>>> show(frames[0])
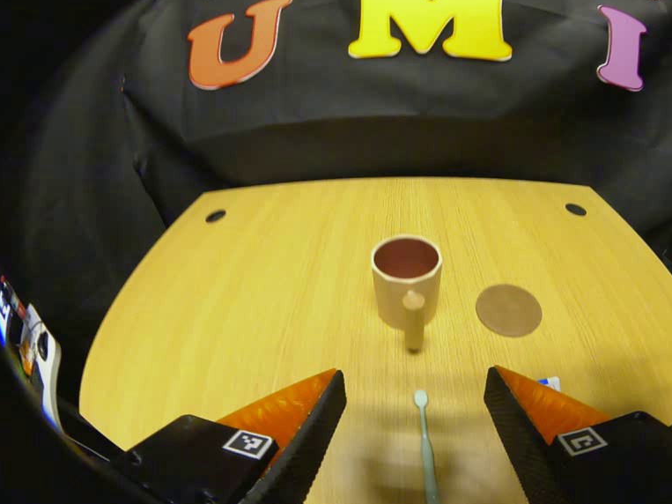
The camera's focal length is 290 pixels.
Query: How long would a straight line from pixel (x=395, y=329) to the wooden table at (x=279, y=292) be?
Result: It's about 18.2 centimetres.
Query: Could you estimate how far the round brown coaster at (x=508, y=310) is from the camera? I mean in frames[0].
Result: It's 30.0 centimetres away.
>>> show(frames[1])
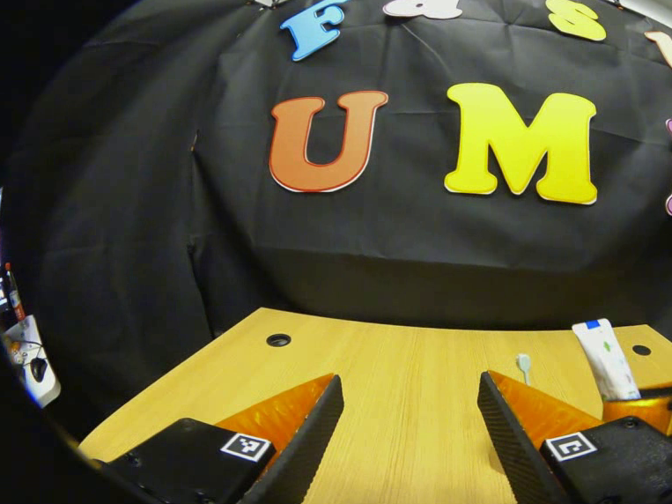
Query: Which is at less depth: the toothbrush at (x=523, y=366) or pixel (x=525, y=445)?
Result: Pixel (x=525, y=445), by the look of it.
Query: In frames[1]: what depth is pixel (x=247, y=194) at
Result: The camera is 65.3 centimetres from pixel (x=247, y=194).
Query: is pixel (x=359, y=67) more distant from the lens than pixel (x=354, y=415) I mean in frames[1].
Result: Yes
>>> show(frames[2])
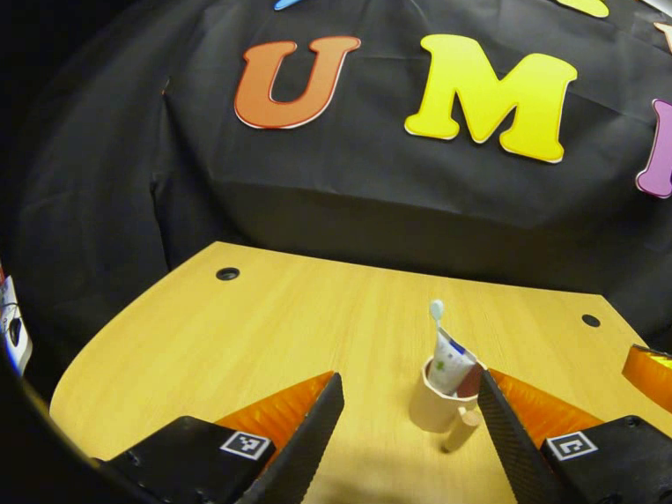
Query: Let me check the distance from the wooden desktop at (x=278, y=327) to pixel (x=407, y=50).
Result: Estimated: 64.0 centimetres.
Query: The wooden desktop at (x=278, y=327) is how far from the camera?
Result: Roughly 42.3 centimetres from the viewpoint.
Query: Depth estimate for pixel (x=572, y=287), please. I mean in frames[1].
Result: It's about 44.1 centimetres away.
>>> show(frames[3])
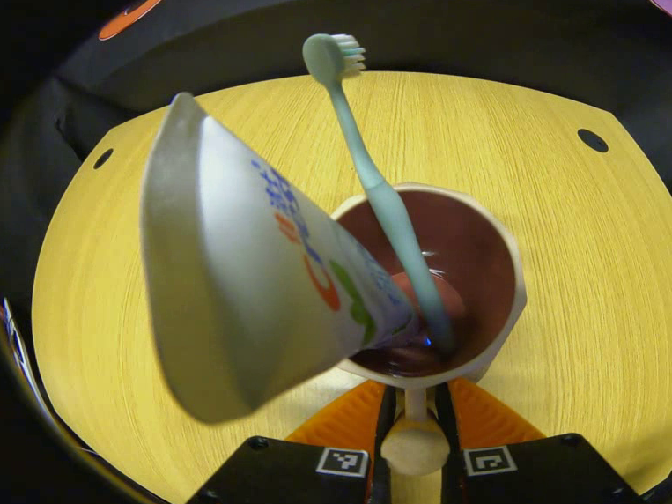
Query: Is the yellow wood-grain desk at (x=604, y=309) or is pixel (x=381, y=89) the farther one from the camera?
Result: Looks like pixel (x=381, y=89).
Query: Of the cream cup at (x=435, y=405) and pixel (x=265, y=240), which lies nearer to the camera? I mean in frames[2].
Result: The cream cup at (x=435, y=405) sits closer.
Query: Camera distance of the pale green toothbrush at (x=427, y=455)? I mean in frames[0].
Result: Looks like 18.9 centimetres.
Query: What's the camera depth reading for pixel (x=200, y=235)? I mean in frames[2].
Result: Somewhere near 70.4 centimetres.
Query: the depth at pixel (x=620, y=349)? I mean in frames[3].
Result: Maybe 12.7 centimetres.
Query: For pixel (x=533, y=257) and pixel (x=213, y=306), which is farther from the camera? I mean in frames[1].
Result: That's pixel (x=213, y=306).
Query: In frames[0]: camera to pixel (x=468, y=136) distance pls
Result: Maybe 51.0 centimetres.
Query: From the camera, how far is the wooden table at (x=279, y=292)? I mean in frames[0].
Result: 41.0 centimetres from the camera.
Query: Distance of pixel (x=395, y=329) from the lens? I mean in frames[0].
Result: Maybe 32.1 centimetres.
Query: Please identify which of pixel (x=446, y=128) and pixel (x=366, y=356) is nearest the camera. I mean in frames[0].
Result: Pixel (x=366, y=356) is nearer.
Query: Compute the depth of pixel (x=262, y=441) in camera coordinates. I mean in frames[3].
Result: That's 7.3 centimetres.
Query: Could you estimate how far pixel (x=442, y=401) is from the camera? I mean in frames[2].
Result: Its depth is about 20.8 centimetres.
